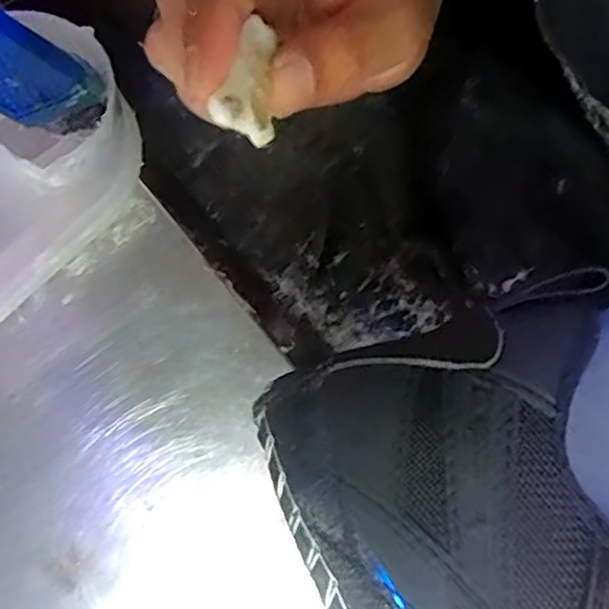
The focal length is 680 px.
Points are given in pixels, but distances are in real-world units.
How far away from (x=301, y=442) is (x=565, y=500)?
5.9 cm

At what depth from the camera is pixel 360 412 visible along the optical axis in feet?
0.541

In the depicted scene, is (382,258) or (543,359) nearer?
(543,359)

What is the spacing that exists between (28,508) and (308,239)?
24.2 cm

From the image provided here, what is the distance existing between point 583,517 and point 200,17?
0.163m

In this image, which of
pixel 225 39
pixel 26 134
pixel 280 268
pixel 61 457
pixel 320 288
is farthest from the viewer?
pixel 320 288

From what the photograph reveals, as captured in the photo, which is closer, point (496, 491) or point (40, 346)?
point (496, 491)

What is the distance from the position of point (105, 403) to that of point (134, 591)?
9.1 centimetres

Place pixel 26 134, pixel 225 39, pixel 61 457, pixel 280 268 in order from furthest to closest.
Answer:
pixel 280 268
pixel 61 457
pixel 26 134
pixel 225 39

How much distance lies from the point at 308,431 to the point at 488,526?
46 mm

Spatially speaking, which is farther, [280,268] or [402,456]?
[280,268]

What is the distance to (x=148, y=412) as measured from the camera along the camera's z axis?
33.6cm

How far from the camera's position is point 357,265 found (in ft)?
1.568

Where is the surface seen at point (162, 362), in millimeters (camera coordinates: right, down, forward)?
(-73, 30, 342)

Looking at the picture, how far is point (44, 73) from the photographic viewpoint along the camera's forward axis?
0.274 meters

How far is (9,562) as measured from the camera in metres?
0.318

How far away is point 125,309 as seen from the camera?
1.133 ft

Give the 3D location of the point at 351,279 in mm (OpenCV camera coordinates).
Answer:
(33, -18, 487)

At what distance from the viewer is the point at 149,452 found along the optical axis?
13.00 inches

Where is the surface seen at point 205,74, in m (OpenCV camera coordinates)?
(-0.029, -0.067, 0.195)

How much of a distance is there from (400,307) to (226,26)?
28.8cm

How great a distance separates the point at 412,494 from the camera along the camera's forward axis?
5.97 inches

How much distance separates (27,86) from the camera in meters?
0.276
